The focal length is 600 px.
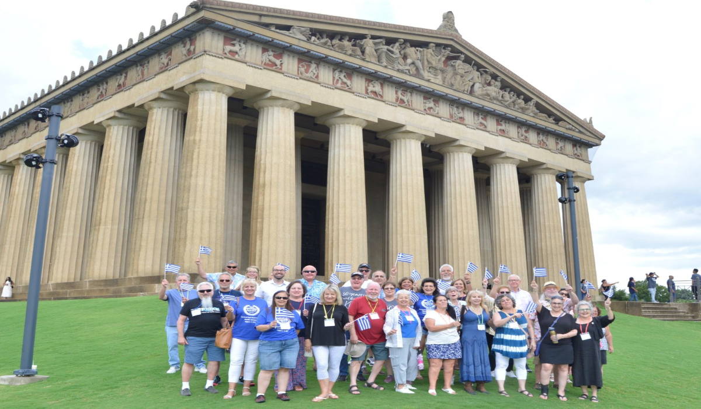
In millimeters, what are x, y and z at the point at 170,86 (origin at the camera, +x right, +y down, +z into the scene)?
(-7148, -4692, 23953)

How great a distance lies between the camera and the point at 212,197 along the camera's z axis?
72.9 ft

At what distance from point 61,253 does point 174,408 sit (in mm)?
22244

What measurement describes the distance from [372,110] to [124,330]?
15653 mm

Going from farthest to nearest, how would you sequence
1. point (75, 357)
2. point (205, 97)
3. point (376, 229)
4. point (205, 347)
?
1. point (376, 229)
2. point (205, 97)
3. point (75, 357)
4. point (205, 347)

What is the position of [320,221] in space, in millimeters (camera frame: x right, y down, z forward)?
(-1845, 1057, 37031)

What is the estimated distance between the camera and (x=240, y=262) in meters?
29.6

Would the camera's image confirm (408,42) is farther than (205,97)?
Yes

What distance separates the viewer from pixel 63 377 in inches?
436

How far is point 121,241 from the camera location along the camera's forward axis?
26.2 meters

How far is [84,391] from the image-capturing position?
9977 millimetres

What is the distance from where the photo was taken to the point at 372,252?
37.3 m

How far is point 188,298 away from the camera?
10852 mm

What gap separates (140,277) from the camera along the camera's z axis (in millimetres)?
22422

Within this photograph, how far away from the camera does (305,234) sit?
3619cm

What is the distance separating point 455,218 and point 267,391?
70.7 ft

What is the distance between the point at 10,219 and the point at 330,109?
20.8m

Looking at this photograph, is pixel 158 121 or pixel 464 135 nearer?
pixel 158 121

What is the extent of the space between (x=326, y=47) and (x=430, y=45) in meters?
7.73

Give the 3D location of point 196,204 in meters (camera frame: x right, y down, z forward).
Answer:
(-5.57, -0.01, 21.84)

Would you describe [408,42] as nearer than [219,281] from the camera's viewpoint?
No

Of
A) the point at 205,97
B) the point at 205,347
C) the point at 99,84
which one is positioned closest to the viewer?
the point at 205,347

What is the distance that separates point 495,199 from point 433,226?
446cm
